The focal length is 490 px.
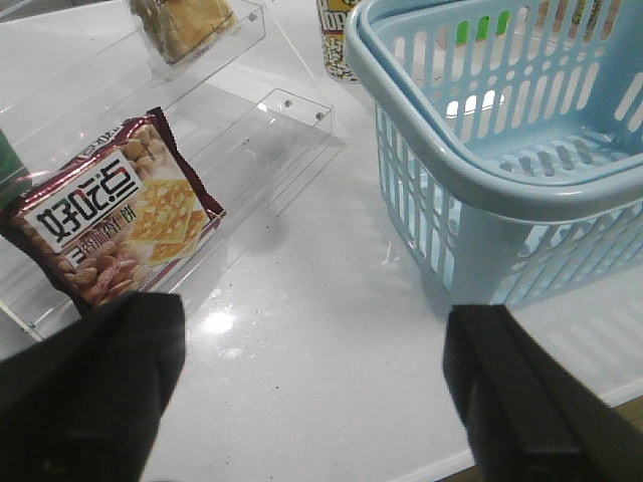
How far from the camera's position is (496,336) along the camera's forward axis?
0.095 meters

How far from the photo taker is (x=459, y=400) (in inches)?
3.85

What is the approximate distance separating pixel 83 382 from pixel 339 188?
430 millimetres

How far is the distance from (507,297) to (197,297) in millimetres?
253

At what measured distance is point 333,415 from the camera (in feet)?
1.165

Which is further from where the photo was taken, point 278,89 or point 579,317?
point 278,89

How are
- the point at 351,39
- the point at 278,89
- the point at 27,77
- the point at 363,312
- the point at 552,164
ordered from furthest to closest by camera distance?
the point at 27,77 > the point at 278,89 > the point at 552,164 > the point at 363,312 > the point at 351,39

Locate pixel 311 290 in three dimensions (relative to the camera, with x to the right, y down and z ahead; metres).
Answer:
(-0.009, 0.062, 0.424)

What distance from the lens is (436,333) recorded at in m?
0.392

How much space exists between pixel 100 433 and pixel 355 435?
0.305 metres

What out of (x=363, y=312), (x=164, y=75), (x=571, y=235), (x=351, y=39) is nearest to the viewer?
(x=571, y=235)

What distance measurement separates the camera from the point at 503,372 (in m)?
0.085

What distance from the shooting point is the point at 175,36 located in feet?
1.440

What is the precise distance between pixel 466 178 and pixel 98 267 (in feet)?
0.903

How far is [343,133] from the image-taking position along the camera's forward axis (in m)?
0.559

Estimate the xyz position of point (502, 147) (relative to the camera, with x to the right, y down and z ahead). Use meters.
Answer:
(0.186, -0.074, 0.510)

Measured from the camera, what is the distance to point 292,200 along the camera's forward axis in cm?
49.5

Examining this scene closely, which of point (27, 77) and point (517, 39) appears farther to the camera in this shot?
point (27, 77)

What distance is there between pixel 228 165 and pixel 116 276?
19.0cm

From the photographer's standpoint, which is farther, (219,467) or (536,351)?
(219,467)

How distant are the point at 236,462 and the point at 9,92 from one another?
0.567m

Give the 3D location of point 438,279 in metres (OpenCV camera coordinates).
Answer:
(0.094, 0.049, 0.397)

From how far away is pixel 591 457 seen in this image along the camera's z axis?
6.6cm
